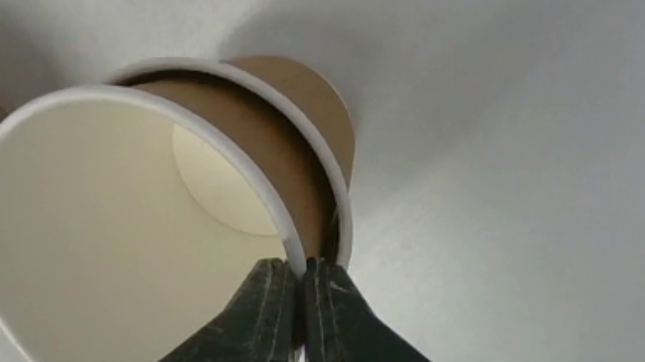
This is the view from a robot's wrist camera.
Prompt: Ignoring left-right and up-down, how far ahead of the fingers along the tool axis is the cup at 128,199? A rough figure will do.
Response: 4 cm

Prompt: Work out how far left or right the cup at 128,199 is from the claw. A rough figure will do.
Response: Left by 5 cm

